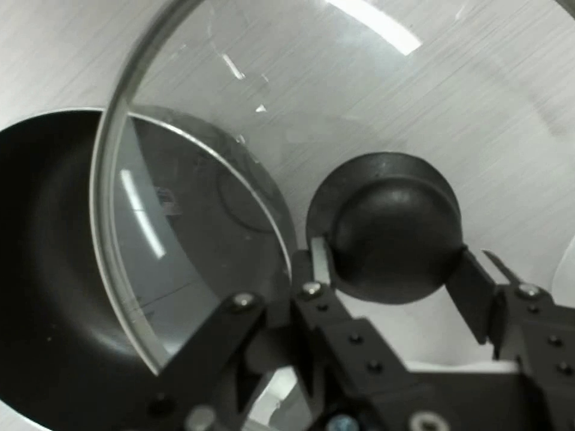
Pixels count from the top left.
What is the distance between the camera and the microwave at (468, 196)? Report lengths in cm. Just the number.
not in the image
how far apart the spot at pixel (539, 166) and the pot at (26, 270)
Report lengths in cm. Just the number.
44.0
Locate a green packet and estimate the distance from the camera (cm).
not in this picture
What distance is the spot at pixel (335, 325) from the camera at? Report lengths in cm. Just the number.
10.2
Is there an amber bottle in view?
no
